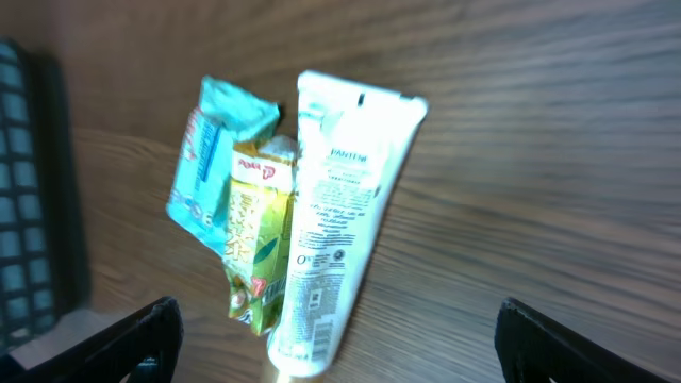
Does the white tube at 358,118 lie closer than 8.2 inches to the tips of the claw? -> yes
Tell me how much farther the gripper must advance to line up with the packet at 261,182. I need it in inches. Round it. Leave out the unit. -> 5
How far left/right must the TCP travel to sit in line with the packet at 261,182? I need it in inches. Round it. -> left 2
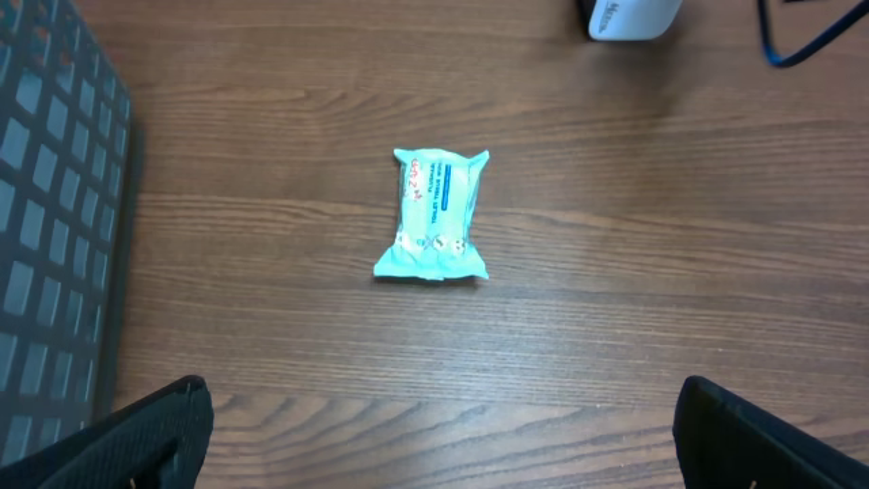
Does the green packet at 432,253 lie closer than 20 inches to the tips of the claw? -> yes
